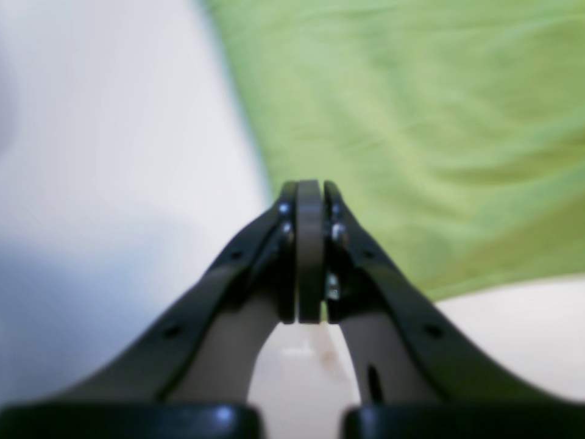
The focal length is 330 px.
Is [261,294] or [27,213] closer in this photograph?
[261,294]

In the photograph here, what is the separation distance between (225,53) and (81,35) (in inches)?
4.55

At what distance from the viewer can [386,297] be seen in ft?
0.232

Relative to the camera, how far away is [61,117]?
0.252m

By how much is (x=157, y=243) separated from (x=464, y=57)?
0.783 ft

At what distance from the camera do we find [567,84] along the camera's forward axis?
20.0 cm

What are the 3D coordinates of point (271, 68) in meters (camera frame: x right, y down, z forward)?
(-0.014, -0.103, 0.228)

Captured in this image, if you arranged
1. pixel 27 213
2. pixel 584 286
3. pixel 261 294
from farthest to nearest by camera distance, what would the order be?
pixel 27 213 → pixel 584 286 → pixel 261 294

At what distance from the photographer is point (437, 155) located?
0.669 ft

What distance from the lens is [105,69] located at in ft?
0.823

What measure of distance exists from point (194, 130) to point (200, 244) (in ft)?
0.262

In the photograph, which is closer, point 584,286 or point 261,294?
point 261,294

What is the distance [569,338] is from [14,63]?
0.423 m

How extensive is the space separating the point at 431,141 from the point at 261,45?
0.132 m

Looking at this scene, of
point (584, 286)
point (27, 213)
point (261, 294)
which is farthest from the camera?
point (27, 213)

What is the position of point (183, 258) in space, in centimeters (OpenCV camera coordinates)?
(-7.3, 2.7, 22.7)

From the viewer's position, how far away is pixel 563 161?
19.3 cm

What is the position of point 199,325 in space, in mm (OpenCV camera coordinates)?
(-18, 21, 64)

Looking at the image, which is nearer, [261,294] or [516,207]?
[261,294]

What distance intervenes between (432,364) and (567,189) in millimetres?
199

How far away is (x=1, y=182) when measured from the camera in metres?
0.253

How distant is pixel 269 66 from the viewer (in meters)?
0.228

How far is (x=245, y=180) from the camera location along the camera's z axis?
224 mm
